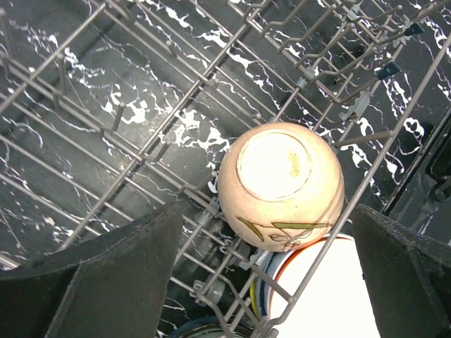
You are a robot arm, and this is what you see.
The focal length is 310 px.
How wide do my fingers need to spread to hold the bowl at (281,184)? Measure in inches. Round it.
4 inches

